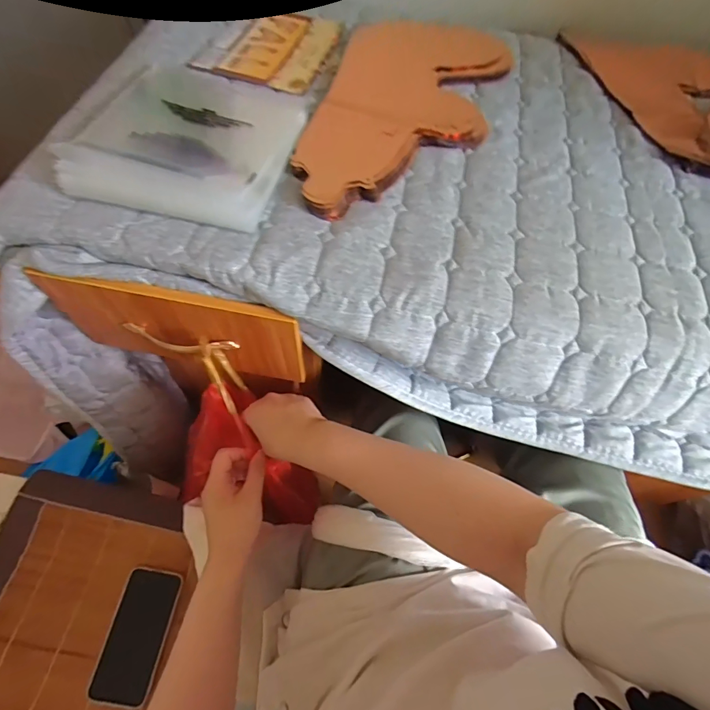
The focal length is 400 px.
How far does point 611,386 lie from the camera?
1.340 feet

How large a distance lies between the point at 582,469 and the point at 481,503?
263 millimetres

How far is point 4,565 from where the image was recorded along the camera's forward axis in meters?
0.535

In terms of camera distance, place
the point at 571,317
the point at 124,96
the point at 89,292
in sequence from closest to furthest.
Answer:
1. the point at 571,317
2. the point at 89,292
3. the point at 124,96

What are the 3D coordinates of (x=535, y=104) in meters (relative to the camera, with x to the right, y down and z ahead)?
(0.251, -0.347, 0.558)

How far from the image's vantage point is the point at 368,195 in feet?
1.455

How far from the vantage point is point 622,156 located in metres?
0.513

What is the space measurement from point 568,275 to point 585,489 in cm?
27.8

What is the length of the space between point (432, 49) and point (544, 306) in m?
0.440

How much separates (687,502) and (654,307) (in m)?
0.861

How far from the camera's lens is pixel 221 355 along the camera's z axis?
492 mm

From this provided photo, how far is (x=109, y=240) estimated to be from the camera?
0.399m

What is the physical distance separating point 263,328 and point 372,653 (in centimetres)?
33.6

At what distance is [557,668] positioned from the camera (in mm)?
266

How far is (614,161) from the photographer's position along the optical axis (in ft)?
1.667

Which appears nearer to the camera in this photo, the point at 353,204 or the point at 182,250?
the point at 182,250

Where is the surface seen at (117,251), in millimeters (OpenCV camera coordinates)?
(-237, -103, 401)

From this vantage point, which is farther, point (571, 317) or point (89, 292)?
point (89, 292)

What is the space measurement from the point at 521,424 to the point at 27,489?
703 mm

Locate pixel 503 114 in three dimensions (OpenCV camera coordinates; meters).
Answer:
(0.197, -0.320, 0.536)

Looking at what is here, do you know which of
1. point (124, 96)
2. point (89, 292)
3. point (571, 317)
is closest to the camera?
point (571, 317)

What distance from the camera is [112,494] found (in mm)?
687

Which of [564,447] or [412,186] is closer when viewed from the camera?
[412,186]
